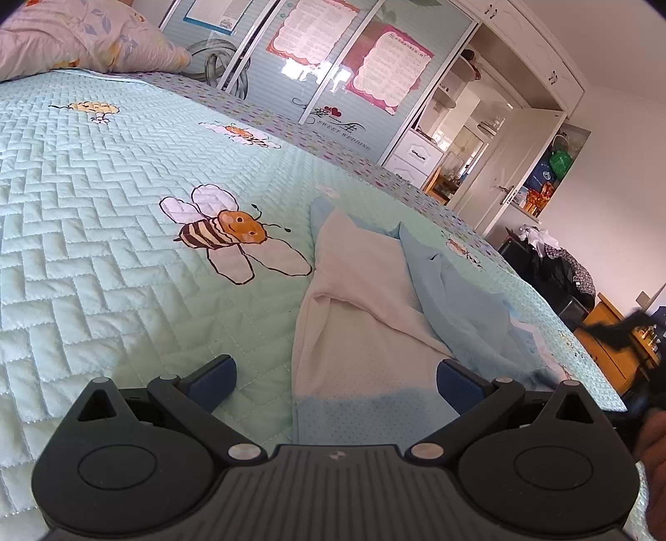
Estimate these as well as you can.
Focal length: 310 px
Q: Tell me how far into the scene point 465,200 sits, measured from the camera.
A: Point 465,200 has a depth from the camera of 3045 mm.
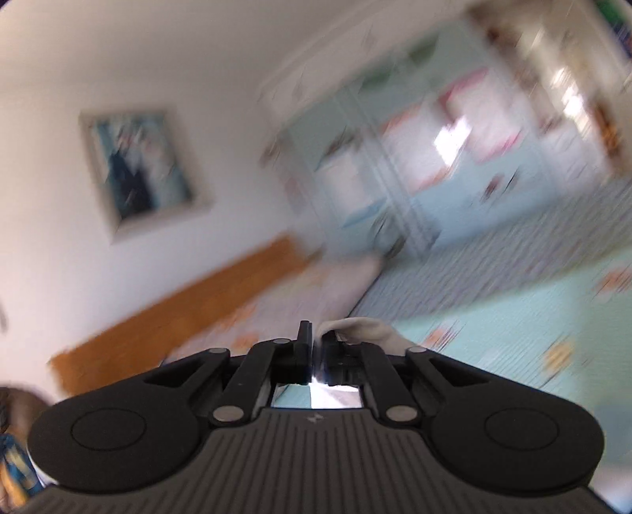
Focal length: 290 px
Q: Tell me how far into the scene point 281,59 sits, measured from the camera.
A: Point 281,59 has a depth from the camera of 2432 mm.
